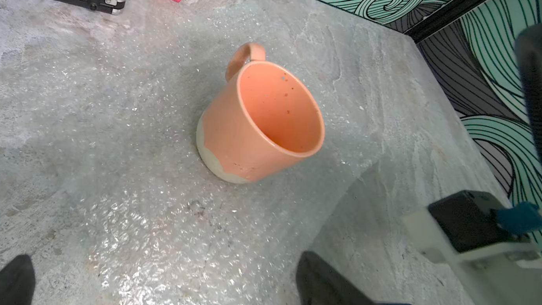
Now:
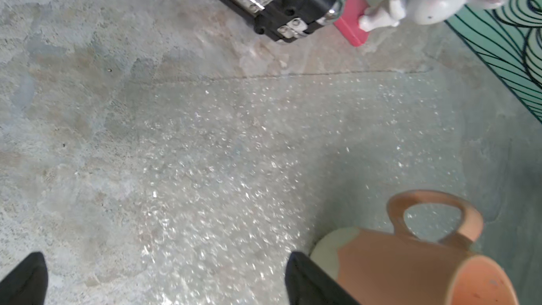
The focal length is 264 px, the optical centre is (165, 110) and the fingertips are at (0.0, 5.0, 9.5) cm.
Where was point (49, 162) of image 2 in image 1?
out of view
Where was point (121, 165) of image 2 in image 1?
[13, 124]
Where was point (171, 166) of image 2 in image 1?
[55, 111]
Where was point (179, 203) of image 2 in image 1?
[71, 135]
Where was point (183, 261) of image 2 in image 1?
[89, 174]
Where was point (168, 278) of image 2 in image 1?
[81, 190]
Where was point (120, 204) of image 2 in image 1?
[19, 150]
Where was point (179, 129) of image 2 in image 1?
[53, 86]
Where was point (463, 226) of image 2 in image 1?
[251, 52]
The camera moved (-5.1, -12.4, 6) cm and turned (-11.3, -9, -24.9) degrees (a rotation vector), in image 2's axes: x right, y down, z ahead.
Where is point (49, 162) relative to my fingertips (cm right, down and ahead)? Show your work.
In image 1: out of view, so can't triangulate
Depth by eye: about 17.4 cm
Right of the camera: about -7.7 cm
Down from the camera: about 3.2 cm
Offset = (right, down, depth) - fingertips = (-7.7, 3.2, 17.4) - (0.0, 5.0, 9.5) = (-7.7, -1.8, 7.9) cm
Is that point where the fingertips would close? no
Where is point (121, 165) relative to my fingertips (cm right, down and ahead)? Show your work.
In image 1: (13, 124)
Lens distortion: small
Corrected for the turn = (13, 124) rotated by (11.3, 9, 24.9) degrees = (78, 20)
Parallax in y = 20 - 165 = -145 px
Pixels from centre = 20 - 110 = -90 px
Depth = (focal length * move down - pixels from centre * move ahead) / parallax = (264 * (-12.4) - (-90) * 6) / (-145) = (-3273.6 - (-540)) / (-145) = -2733.6 / (-145) = 18.9 cm
Right of the camera: about -3.1 cm
Down from the camera: about 3.7 cm
Offset = (right, down, depth) - fingertips = (-3.1, 3.7, 18.9) - (0.0, 5.0, 9.5) = (-3.1, -1.3, 9.4) cm
Is that point where the fingertips would close? no
